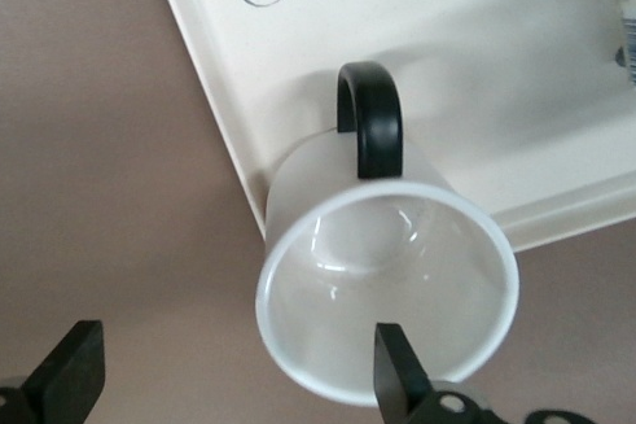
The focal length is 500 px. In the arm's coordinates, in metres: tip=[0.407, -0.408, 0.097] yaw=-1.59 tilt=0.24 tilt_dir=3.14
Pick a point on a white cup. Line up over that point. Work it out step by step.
White cup: pixel (390, 288)
Spot straight below the gripper: (249, 214)
Offset right in the image ~ 0.073 m
Offset up in the image ~ -0.034 m
Image right, in the arm's axes = (cos(yaw), sin(yaw)) = (cos(-1.59), sin(-1.59)) = (-0.019, -1.000)
Image up, in the arm's axes = (-sin(yaw), cos(yaw)) = (1.000, -0.019)
Move = offset right * image right + offset up * image up = 0.073 * (-0.019, -1.000) + (-0.034) * (1.000, -0.019) = (-0.035, -0.072) m
Goal = tip + move = (0.407, -0.408) + (-0.035, -0.072) = (0.372, -0.480) m
Distance to move = sqrt((-0.035)**2 + (-0.072)**2) = 0.080 m
Lined up before the move (within 0.02 m)? 0.080 >= 0.02, so no
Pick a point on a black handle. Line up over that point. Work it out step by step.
Black handle: pixel (369, 119)
Spot straight below the gripper: (249, 214)
Offset right in the image ~ 0.046 m
Offset up in the image ~ 0.070 m
Image right, in the arm's axes = (cos(yaw), sin(yaw)) = (cos(-1.59), sin(-1.59)) = (-0.019, -1.000)
Image up, in the arm's axes = (-sin(yaw), cos(yaw)) = (1.000, -0.019)
Move = offset right * image right + offset up * image up = 0.046 * (-0.019, -1.000) + 0.070 * (1.000, -0.019) = (0.069, -0.047) m
Goal = tip + move = (0.407, -0.408) + (0.069, -0.047) = (0.476, -0.455) m
Distance to move = sqrt(0.069**2 + (-0.047)**2) = 0.083 m
Lined up before the move (within 0.02 m)? 0.083 >= 0.02, so no
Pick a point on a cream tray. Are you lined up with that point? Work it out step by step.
Cream tray: pixel (499, 3)
Spot straight below the gripper: (249, 214)
Offset right in the image ~ 0.117 m
Offset up in the image ~ 0.106 m
Image right, in the arm's axes = (cos(yaw), sin(yaw)) = (cos(-1.59), sin(-1.59)) = (-0.019, -1.000)
Image up, in the arm's axes = (-sin(yaw), cos(yaw)) = (1.000, -0.019)
Move = offset right * image right + offset up * image up = 0.117 * (-0.019, -1.000) + 0.106 * (1.000, -0.019) = (0.104, -0.119) m
Goal = tip + move = (0.407, -0.408) + (0.104, -0.119) = (0.511, -0.527) m
Distance to move = sqrt(0.104**2 + (-0.119)**2) = 0.158 m
Lined up (within 0.02 m)? 0.158 >= 0.02, so no
